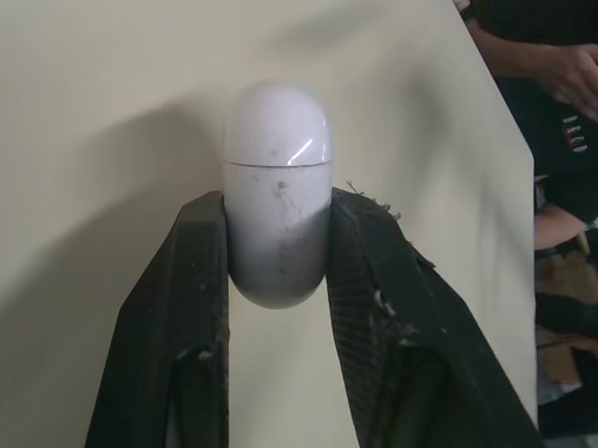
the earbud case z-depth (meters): 0.079
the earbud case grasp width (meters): 0.019
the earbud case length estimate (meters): 0.041
